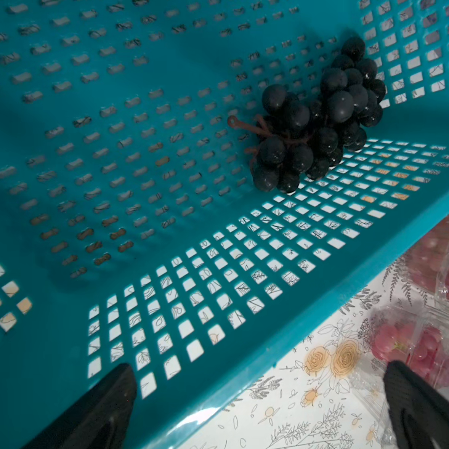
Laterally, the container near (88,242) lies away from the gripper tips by 0.104 meters left.
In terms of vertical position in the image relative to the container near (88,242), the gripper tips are further down.
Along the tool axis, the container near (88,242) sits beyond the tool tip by 0.077 meters.
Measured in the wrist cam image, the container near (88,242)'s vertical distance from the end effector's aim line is 0.008 meters up.
